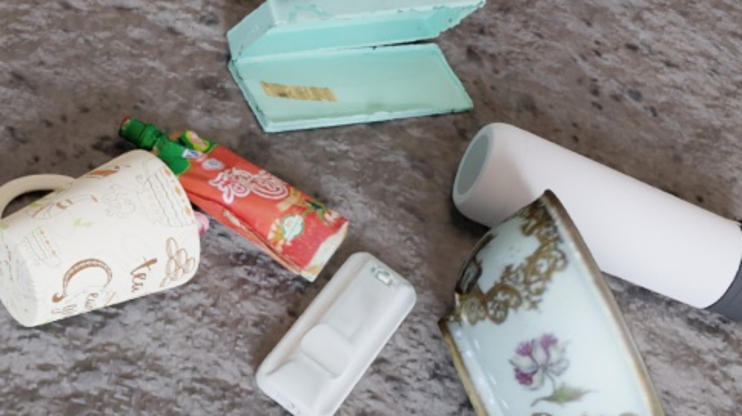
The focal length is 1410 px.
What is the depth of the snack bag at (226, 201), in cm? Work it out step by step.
Edges: (128, 119), (333, 255)
Actual size ≈ 15.3 cm
Size in pixels = √((333 − 128)² + (255 − 119)²) = 246 px
Distance from the camera = focal length × actual size / size in pixels = 1410 × 15.3 / 246 = 87.7 cm
